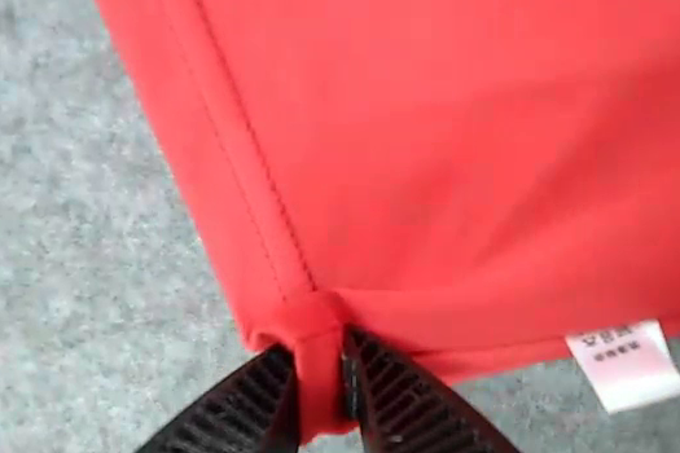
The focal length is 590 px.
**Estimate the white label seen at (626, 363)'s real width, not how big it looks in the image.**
0.017m.

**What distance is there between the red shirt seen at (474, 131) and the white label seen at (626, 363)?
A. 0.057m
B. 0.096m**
A.

